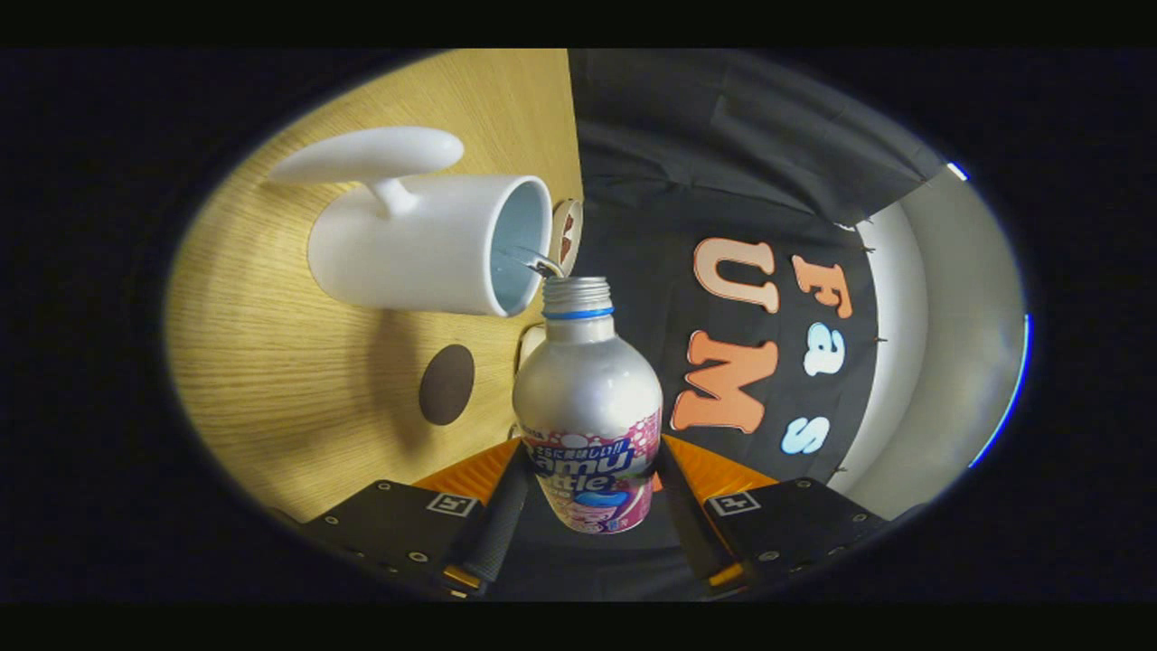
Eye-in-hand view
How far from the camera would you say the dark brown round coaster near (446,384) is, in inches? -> Depth: 11.0 inches.
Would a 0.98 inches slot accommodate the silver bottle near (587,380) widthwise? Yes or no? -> No
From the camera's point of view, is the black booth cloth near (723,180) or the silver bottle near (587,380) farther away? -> My answer is the black booth cloth.
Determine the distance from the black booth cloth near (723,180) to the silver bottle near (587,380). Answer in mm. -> It's about 968 millimeters.
